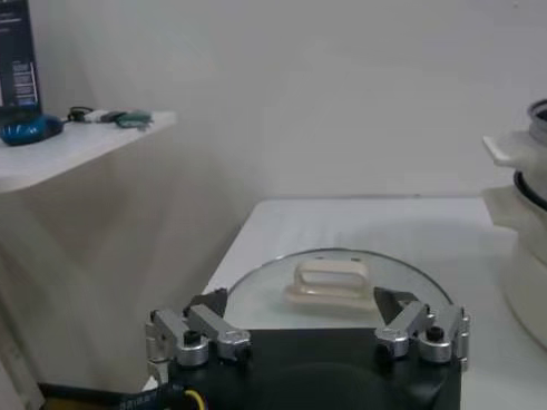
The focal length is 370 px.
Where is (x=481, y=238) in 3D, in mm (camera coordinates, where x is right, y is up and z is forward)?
(321, -52, 552)

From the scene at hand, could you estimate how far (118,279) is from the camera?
96.9 cm

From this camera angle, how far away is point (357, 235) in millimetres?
603

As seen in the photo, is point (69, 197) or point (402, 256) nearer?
point (402, 256)

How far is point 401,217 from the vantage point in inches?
25.25

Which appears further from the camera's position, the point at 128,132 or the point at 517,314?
the point at 128,132

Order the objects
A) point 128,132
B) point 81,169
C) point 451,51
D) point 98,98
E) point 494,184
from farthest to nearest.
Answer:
1. point 81,169
2. point 98,98
3. point 494,184
4. point 451,51
5. point 128,132

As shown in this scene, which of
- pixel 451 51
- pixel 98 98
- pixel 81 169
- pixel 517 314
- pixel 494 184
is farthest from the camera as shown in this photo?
pixel 81 169

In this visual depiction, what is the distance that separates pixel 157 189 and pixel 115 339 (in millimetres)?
514

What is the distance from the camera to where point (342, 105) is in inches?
27.04

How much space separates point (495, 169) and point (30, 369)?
145.9cm

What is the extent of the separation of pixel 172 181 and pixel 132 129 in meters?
0.298

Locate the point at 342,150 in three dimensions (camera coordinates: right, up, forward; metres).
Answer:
(0.136, 0.106, 0.718)

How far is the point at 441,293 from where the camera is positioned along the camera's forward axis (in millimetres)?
445

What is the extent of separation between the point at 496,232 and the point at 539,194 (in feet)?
0.856

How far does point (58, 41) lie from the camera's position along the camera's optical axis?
2.526ft

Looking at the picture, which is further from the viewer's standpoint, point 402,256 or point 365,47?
point 365,47

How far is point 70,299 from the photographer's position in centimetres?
103.9

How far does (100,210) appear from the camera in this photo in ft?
2.946

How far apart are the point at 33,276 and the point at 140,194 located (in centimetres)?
46.8

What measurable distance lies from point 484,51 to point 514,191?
0.347m

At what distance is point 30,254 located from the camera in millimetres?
1006

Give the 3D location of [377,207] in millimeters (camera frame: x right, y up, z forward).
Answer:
(197, -5, 690)
